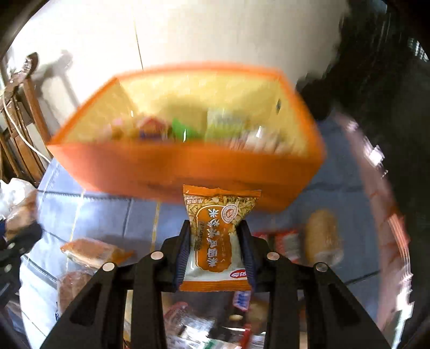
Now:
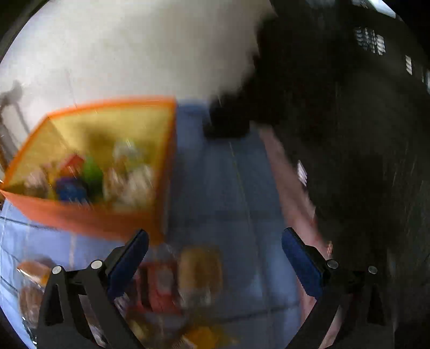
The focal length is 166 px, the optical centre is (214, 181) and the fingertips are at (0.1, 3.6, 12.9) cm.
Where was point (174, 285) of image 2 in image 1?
[301, 251]
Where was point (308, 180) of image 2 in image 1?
[384, 161]
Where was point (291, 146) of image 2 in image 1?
[368, 129]
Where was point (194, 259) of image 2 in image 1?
[326, 219]
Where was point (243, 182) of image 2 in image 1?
[335, 158]
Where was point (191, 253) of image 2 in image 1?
[323, 213]
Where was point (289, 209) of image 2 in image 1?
[370, 185]
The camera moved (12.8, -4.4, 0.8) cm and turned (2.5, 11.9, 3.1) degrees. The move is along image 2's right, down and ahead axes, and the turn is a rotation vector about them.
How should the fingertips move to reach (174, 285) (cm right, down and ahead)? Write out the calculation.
Match in image 1: (301, 251)
Lens distortion: too large to triangulate
Estimated depth ~ 17.8 cm
Right of the camera ~ -5.2 cm
Down from the camera ~ 13.4 cm
From the fingertips = (right, down, depth) - fingertips = (-5.2, 13.4, 17.8) - (0.1, 3.6, 12.9) = (-5.3, 9.8, 4.9) cm
Would closing now pinch that exact spot? no
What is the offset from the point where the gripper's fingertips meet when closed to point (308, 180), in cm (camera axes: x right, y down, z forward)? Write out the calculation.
Match in image 1: (384, 161)
Lens distortion: too large to triangulate
Estimated depth ~ 26.2 cm
Right of the camera ~ 16.8 cm
Down from the camera ~ -0.2 cm
From the fingertips = (right, down, depth) - fingertips = (16.8, -0.2, 26.2) - (0.1, 3.6, 12.9) = (16.7, -3.8, 13.3) cm
Would closing now pinch that exact spot? no
